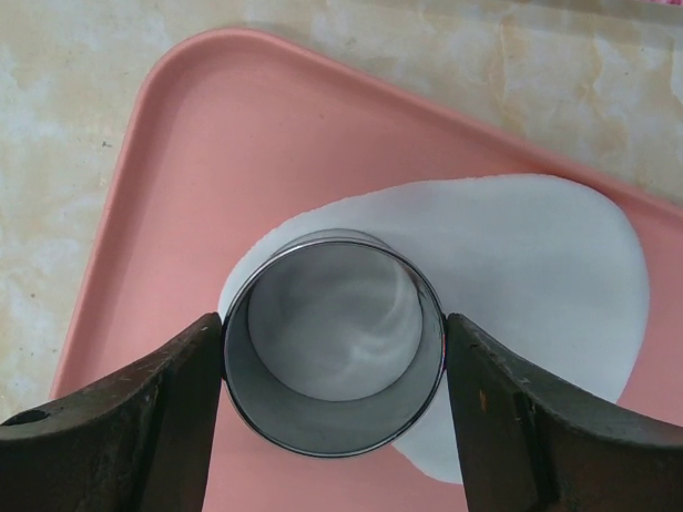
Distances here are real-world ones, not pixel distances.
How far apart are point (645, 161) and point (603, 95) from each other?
0.029 m

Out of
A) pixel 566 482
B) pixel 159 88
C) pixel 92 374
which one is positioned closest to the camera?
pixel 566 482

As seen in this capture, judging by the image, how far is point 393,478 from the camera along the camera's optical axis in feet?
0.627

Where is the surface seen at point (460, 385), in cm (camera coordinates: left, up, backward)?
(-3.1, -3.4, -12.3)

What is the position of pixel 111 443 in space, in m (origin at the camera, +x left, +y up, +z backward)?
(0.035, -0.028, -0.072)

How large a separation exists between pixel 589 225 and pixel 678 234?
0.047m

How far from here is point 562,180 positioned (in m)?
0.160

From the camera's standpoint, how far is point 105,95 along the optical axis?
6.47 inches

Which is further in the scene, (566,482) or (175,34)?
(175,34)

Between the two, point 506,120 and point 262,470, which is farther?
point 262,470

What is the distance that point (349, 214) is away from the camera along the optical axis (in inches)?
6.73

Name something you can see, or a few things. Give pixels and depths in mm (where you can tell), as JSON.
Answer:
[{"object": "metal ring cutter", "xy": [324, 423]}, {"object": "flattened white dough sheet", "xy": [534, 268], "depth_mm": 164}]

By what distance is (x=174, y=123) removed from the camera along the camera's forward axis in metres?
0.163

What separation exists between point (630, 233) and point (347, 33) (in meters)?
0.118

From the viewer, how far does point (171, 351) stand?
4.21 inches

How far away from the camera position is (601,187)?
16.8 cm

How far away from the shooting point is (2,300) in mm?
177

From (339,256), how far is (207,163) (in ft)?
0.184
